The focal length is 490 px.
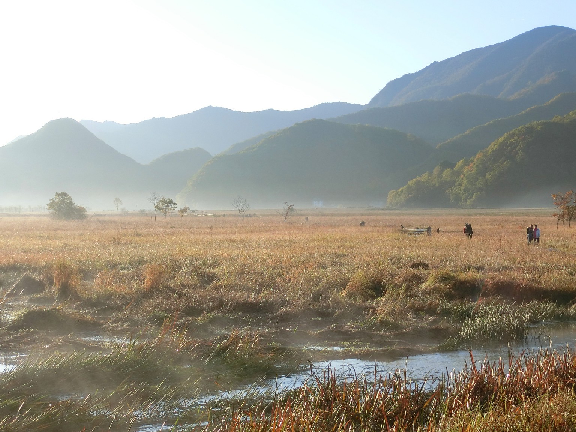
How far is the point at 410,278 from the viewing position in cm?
1659

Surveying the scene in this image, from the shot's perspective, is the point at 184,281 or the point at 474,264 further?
the point at 474,264

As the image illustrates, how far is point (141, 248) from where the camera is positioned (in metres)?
27.0

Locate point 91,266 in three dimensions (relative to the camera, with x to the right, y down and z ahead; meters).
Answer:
(-7.56, 1.96, 19.21)

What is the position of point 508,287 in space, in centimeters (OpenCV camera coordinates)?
(701, 228, 1555)

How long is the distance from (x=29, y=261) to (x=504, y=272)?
18.3 m

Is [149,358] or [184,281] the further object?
[184,281]

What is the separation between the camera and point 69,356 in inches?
321

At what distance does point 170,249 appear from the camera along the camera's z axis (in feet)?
85.9

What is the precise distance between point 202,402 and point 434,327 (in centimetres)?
683

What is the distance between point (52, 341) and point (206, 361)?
3.54 metres

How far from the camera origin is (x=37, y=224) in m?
58.4

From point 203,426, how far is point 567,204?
166 ft

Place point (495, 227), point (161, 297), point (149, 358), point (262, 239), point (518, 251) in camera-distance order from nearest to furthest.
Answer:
point (149, 358) < point (161, 297) < point (518, 251) < point (262, 239) < point (495, 227)

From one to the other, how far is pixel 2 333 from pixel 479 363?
31.8ft

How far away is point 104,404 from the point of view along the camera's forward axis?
21.9 ft

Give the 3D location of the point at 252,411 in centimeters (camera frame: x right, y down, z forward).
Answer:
(-46, 257, 650)

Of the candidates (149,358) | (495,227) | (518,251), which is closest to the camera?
(149,358)

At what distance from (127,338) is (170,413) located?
443cm

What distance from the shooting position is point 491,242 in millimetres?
29975

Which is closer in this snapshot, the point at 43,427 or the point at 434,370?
the point at 43,427

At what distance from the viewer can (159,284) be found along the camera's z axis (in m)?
14.9

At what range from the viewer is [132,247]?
27633 mm
